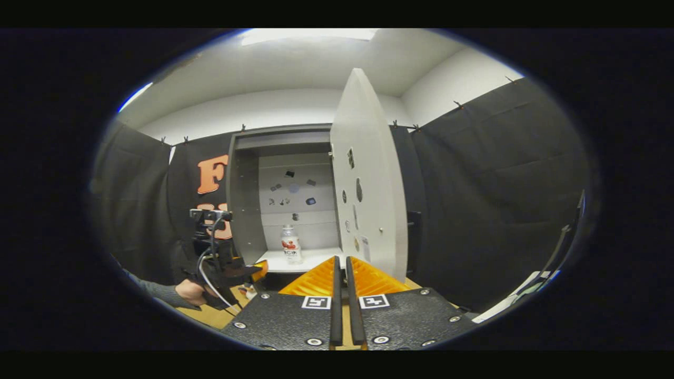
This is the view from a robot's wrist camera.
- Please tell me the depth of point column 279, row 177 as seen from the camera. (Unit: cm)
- 81.6 cm
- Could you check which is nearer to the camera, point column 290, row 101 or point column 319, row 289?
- point column 319, row 289
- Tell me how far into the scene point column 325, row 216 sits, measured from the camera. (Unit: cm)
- 89.9 cm
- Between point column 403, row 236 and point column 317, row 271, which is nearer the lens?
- point column 317, row 271
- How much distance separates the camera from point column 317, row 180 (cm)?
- 87.6 cm
